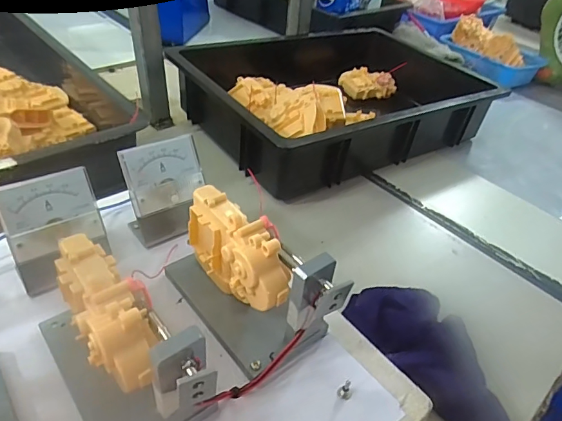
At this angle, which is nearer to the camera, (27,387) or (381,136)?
(27,387)

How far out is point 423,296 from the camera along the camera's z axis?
0.43 m

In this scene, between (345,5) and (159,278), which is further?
(345,5)

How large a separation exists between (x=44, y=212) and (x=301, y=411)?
231 millimetres

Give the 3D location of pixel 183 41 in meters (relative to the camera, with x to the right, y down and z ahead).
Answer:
(-0.201, -0.348, 0.920)

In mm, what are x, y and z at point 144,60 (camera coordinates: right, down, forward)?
(-191, -210, 626)

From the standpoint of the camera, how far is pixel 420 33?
3.412ft

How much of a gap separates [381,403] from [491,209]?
16.45 inches

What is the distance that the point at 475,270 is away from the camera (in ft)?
1.65

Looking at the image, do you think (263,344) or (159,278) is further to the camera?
(159,278)

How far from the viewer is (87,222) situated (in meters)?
0.34

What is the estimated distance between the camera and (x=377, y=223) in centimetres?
54.7

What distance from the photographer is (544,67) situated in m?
1.01

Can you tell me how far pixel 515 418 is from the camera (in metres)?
0.38

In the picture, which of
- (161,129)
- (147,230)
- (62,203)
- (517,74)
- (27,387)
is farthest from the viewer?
(517,74)

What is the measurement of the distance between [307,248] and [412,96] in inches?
19.38

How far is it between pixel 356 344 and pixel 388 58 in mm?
673

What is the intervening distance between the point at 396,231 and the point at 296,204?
4.91 inches

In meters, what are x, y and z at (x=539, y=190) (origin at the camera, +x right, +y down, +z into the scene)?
(0.384, -0.030, 0.664)

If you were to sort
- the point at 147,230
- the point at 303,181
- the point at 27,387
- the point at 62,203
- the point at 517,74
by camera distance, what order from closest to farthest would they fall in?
the point at 27,387 < the point at 62,203 < the point at 147,230 < the point at 303,181 < the point at 517,74

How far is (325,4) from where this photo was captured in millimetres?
952

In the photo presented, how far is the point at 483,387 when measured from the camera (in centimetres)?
36.9

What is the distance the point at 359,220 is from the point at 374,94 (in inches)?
13.94
